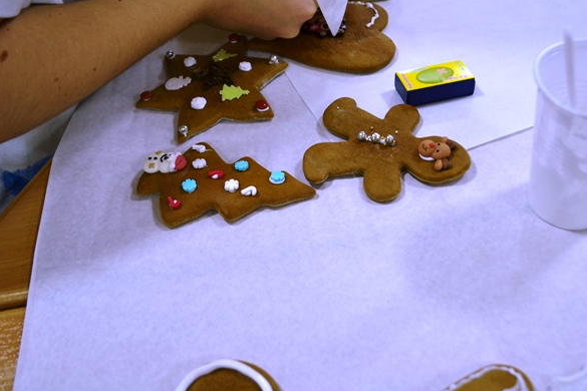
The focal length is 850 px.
What's the range from the camera to the decorated gingerbread cookie located at (x=214, y=185)? Round it. Write numbers in words.
=> Forty-nine centimetres
Under 94 centimetres from the camera, pixel (x=441, y=74)? (yes/no)
=> Yes
how far away is the yellow label on matchbox from the camera in this shot
Round it. Write numbers in words.
=> Fifty-four centimetres
In three-dimensional space, how far apart are the yellow label on matchbox located at (x=434, y=82) and the decorated gingerbread cookie located at (x=214, y=185)? Round it. Write numbers in words.
=> Sixteen centimetres
